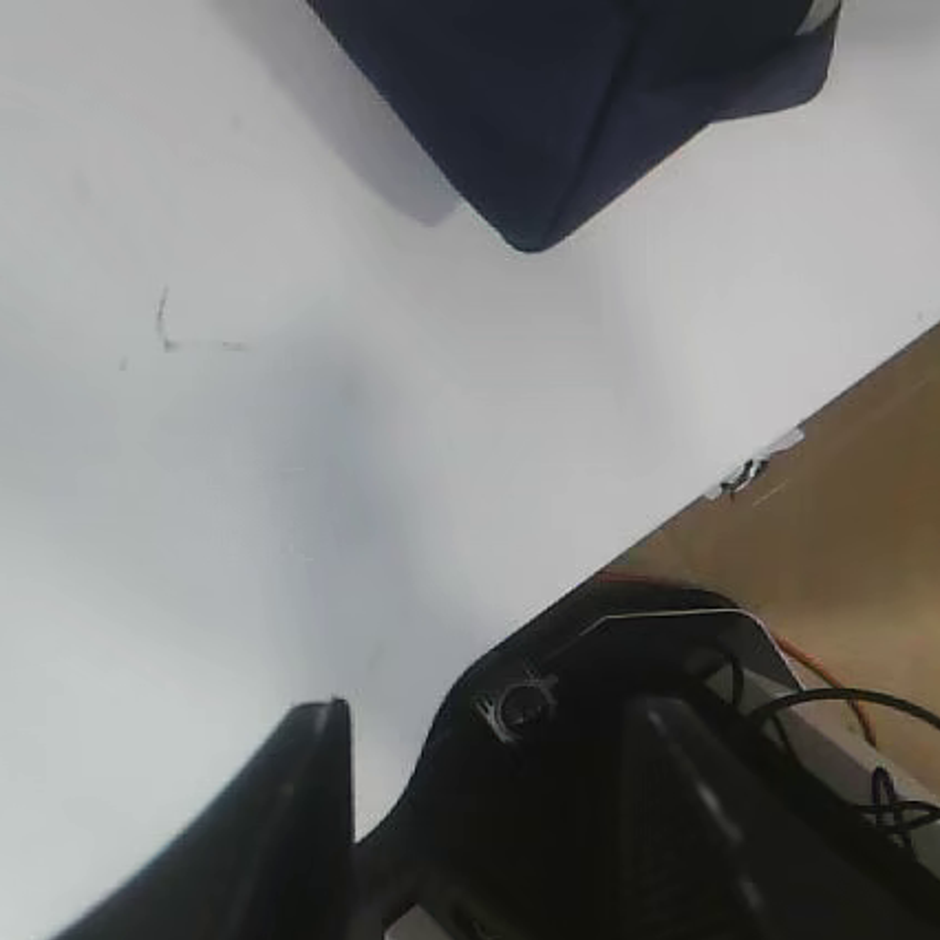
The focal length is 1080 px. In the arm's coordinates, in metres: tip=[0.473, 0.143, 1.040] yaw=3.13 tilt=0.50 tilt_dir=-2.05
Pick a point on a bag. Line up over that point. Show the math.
Bag: pixel (581, 100)
Where the gripper would land: (303, 639)
Error right in the picture ≈ 0.064 m
Error up in the picture ≈ 0.150 m
Picture right, in the arm's axes = (cos(yaw), sin(yaw)) = (cos(3.13), sin(3.13)) = (-1.000, 0.012)
Picture up, in the arm's axes = (-sin(yaw), cos(yaw)) = (-0.012, -1.000)
Move = error right × picture right + error up × picture up = 0.064 × (-1.000, 0.012) + 0.150 × (-0.012, -1.000) = (-0.066, -0.149) m
Target = tip + move = (0.473, 0.143) + (-0.066, -0.149) = (0.407, -0.006) m
Distance to move = √((-0.066)² + (-0.149)²) = 0.163 m
Already lined up (within 0.02 m)? 0.163 ≥ 0.02, so no
